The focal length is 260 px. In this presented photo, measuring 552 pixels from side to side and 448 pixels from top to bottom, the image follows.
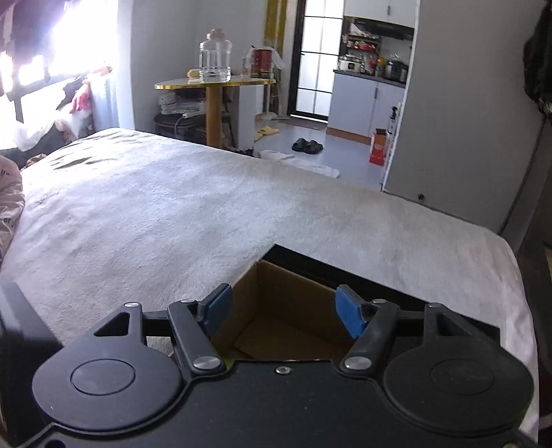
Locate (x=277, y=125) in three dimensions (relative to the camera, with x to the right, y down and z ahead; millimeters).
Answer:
(-60, -1136, 2776)

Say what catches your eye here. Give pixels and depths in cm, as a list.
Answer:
- grey bed cover (173, 207): 53.1 cm
- box (276, 310): 30.1 cm
- gold round table (214, 83): 76.4 cm

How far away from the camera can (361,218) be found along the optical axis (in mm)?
561

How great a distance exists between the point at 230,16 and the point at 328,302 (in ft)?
6.572

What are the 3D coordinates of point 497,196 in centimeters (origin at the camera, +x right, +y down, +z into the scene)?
(130.5, -17.1, 115.2)

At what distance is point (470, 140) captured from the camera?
1.097 m

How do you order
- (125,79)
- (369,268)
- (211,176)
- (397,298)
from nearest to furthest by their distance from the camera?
(397,298), (369,268), (211,176), (125,79)

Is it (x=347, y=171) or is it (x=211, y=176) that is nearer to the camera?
(x=211, y=176)

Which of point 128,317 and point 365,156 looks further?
point 365,156

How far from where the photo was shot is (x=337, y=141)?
96.49 inches

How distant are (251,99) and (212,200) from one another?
1.475 meters

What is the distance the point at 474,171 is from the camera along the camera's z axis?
1.169 m

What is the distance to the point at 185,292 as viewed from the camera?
34.4 centimetres

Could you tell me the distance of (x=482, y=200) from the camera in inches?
47.82

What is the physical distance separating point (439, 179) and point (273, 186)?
46.07 inches

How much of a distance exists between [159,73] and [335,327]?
1823mm

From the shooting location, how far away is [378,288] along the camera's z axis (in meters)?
0.339

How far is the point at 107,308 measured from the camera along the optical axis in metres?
0.301
